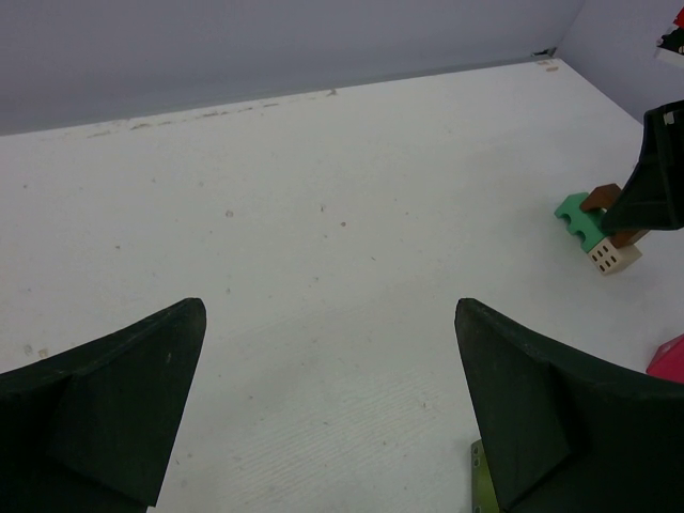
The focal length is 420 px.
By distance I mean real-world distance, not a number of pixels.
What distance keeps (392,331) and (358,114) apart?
0.964ft

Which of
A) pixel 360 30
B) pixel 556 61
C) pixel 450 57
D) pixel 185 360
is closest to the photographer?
pixel 185 360

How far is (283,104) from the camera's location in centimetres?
50.2

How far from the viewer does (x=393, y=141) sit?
500 mm

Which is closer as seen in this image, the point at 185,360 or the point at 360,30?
the point at 185,360

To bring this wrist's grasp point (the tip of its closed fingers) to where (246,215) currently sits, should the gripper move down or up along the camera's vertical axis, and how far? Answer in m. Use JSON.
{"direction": "up", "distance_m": 0.066}

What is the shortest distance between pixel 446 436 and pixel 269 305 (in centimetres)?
17.1

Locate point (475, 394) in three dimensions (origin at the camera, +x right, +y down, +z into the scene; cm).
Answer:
(4.0, 4.3, 13.2)

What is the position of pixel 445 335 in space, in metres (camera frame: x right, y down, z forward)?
(0.084, 0.065, 0.361)

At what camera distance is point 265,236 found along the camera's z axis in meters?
0.385

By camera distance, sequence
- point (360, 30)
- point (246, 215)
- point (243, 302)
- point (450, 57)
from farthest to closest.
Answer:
1. point (450, 57)
2. point (360, 30)
3. point (246, 215)
4. point (243, 302)

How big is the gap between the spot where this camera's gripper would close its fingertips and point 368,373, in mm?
192

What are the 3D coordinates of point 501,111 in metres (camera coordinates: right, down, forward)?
(0.217, -0.210, 0.588)

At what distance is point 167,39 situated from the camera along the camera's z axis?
1.470ft

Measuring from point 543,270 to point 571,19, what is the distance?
55.3 centimetres

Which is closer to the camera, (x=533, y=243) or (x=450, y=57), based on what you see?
(x=533, y=243)

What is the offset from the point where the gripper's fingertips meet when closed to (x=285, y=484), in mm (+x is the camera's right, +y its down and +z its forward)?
(-33, 124, 124)

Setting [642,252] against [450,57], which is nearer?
[642,252]

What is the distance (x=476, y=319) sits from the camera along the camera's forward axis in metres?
0.130

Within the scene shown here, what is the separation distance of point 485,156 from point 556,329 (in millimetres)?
237

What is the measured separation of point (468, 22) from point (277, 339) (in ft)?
1.854

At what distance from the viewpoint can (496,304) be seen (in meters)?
0.391

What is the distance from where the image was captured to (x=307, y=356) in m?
0.326

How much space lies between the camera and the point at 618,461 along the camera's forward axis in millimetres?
63

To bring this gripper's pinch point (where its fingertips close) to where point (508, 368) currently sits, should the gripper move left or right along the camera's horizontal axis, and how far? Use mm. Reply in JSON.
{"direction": "right", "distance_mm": 48}

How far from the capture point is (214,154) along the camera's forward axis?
433 mm

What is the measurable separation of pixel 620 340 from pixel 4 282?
534 mm
